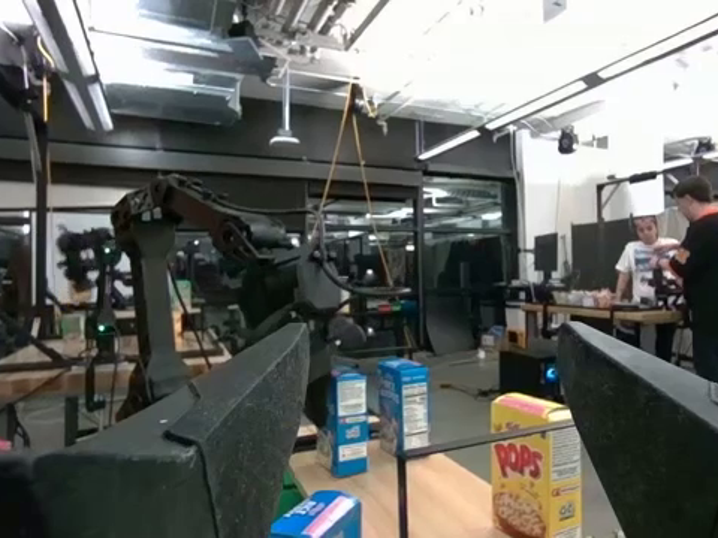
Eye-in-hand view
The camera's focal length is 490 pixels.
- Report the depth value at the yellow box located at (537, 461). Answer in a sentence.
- The camera is separated from the yellow box located at (537, 461) by 430 mm.
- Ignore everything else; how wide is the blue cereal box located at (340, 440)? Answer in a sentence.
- Measured across, the blue cereal box located at (340, 440) comes to 52 mm.
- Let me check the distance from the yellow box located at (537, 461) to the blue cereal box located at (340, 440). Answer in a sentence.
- The blue cereal box located at (340, 440) lies at a distance from the yellow box located at (537, 461) of about 277 mm.
